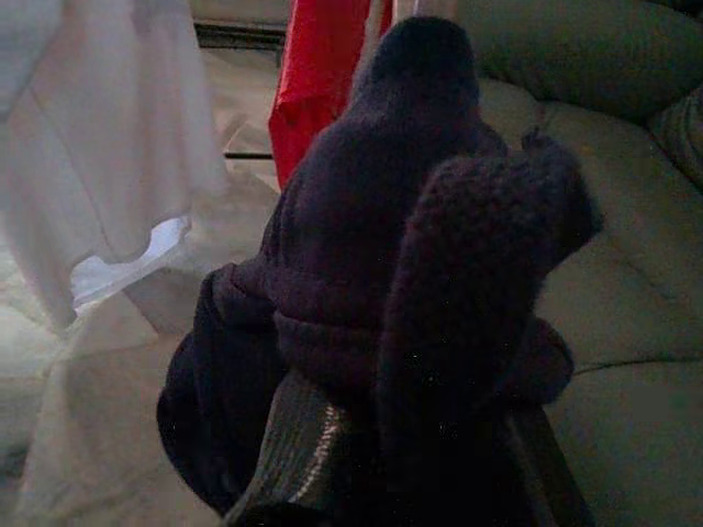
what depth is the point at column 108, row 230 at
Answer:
0.729 m
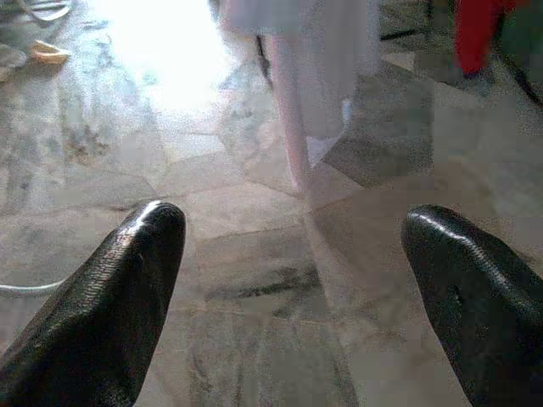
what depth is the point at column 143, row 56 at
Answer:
1.231 m
